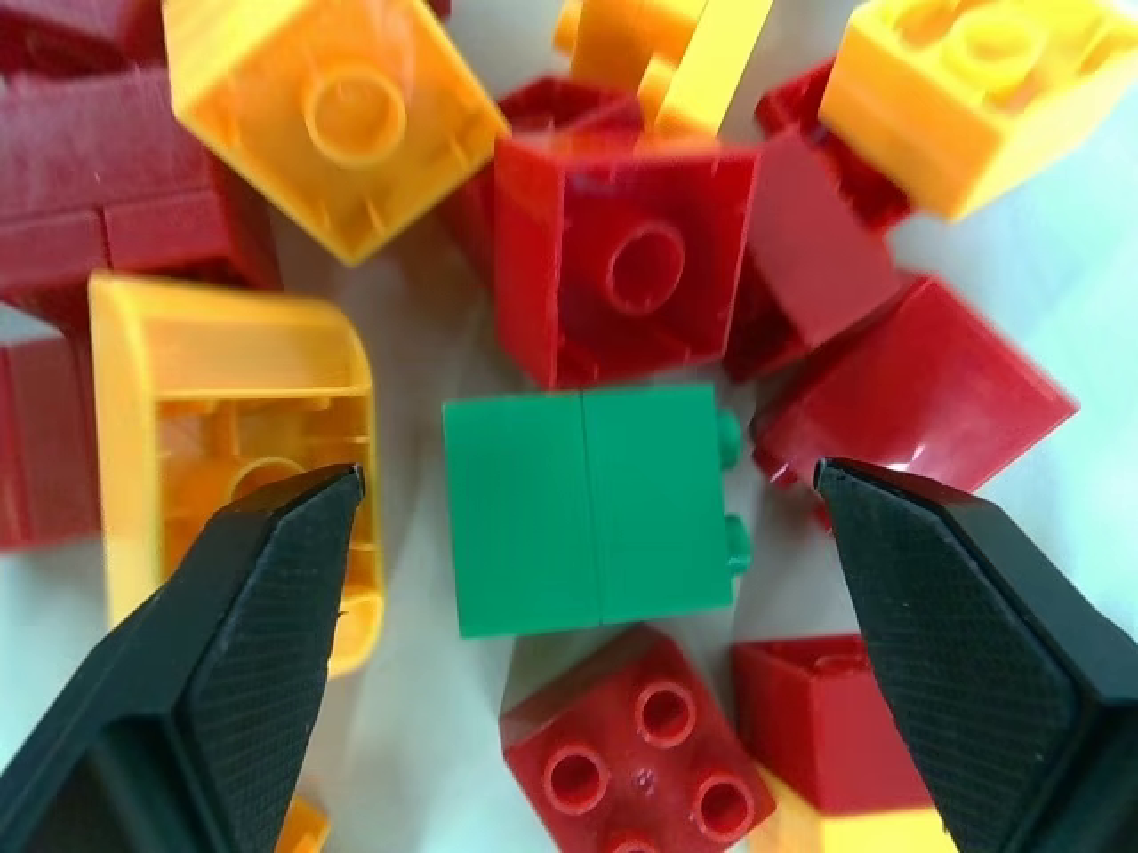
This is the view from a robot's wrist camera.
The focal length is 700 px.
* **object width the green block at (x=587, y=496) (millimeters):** 40
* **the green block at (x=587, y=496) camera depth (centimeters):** 10.4
